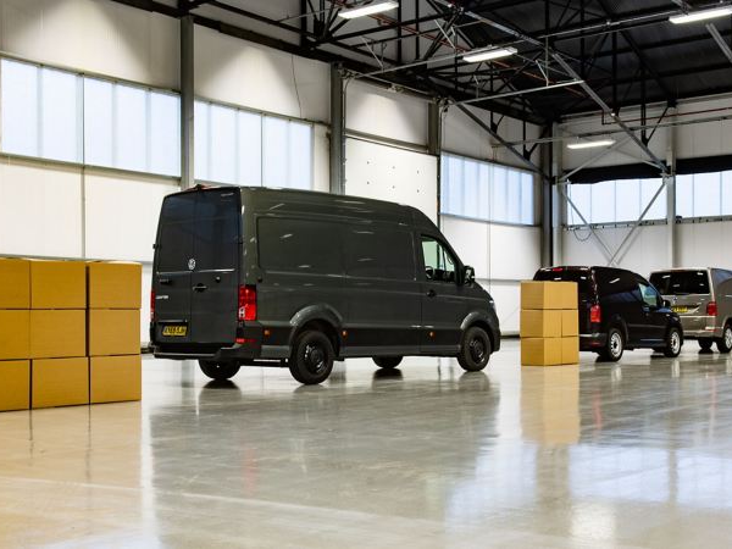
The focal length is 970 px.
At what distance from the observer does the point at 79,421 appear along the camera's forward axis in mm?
8292

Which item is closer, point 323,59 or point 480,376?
point 480,376

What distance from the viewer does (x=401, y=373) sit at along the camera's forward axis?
46.7 feet

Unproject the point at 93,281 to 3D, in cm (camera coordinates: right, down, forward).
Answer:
(-273, 7, 977)

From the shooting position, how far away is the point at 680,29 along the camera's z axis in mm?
28222

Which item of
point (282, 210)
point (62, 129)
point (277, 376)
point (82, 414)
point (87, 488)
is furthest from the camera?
point (62, 129)

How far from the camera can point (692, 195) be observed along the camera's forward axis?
32.8m

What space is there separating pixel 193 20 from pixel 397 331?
11641mm

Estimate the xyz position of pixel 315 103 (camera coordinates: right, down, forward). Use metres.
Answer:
(-1.31, -4.43, 25.07)

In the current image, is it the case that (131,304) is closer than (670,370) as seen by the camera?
Yes

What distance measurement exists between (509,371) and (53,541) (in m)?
11.4

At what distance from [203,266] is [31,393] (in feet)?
9.25

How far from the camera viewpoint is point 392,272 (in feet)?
42.5

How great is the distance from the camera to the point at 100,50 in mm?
20120

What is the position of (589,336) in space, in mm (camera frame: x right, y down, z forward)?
(4115, 1133, 17660)

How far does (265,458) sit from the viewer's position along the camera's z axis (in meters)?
6.26

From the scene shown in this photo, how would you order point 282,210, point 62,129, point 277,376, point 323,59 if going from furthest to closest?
1. point 323,59
2. point 62,129
3. point 277,376
4. point 282,210

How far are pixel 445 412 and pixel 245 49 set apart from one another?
16.1 m

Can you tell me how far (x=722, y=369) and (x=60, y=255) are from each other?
41.5 ft

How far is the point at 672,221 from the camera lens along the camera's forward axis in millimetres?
32809

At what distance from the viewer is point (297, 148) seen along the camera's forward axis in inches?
964

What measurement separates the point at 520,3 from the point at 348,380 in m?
15.8
